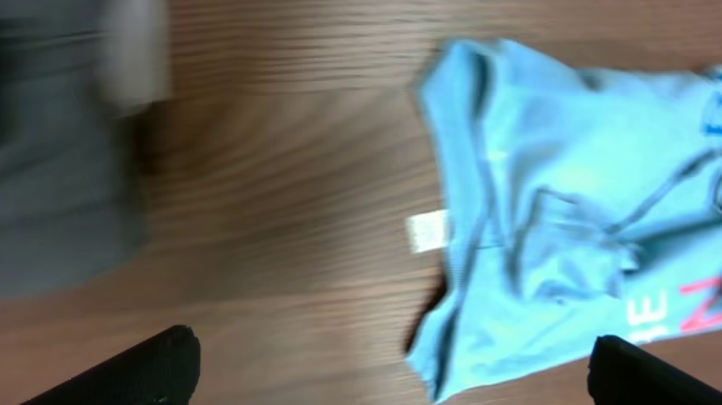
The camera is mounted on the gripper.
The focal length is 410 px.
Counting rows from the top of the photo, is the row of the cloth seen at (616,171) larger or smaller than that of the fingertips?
Smaller

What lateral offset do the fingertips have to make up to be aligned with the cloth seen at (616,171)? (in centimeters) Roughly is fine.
Right 14 centimeters

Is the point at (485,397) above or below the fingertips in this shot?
Below

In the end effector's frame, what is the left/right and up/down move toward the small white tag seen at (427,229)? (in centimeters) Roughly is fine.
Right 2 centimeters and down 6 centimeters

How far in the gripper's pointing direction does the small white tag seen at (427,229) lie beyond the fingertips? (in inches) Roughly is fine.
6 inches

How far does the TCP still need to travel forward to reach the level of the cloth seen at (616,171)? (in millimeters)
175 millimeters

